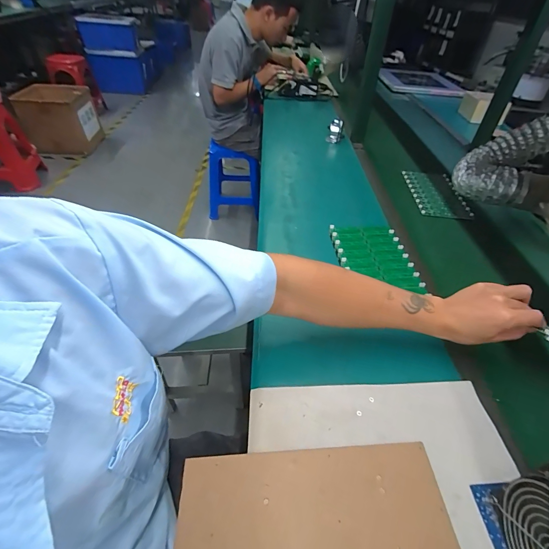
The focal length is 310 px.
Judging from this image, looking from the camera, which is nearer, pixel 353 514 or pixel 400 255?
pixel 353 514

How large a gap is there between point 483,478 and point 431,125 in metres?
1.36

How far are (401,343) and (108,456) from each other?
0.40 m

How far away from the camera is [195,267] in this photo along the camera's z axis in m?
0.32

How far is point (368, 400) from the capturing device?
0.40m

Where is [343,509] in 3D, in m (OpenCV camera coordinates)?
(0.074, 0.249, 0.310)

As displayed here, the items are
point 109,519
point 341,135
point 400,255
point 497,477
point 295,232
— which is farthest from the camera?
point 341,135

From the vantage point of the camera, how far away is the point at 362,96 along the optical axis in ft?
5.05

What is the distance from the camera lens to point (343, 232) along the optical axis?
67.1 centimetres

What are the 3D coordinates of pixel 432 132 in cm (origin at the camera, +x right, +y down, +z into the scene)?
(65.5, -57.5, 128.2)

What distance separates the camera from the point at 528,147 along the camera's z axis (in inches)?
26.84

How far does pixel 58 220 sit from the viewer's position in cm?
24.8

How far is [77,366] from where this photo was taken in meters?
0.24

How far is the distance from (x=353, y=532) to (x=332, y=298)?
0.25 metres

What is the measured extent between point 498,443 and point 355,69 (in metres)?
1.65

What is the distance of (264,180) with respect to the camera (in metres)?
0.86

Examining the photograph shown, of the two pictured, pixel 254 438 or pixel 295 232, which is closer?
pixel 254 438

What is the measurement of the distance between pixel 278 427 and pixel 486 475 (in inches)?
9.84

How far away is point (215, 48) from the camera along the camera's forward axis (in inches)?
58.26

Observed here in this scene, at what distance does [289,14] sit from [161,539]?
6.078 ft

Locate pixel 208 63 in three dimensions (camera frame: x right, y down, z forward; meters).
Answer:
(-0.299, -0.995, 1.605)

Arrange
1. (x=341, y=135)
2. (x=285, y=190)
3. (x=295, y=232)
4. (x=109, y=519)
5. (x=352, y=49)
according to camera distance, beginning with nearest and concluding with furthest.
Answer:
(x=109, y=519) < (x=295, y=232) < (x=285, y=190) < (x=341, y=135) < (x=352, y=49)
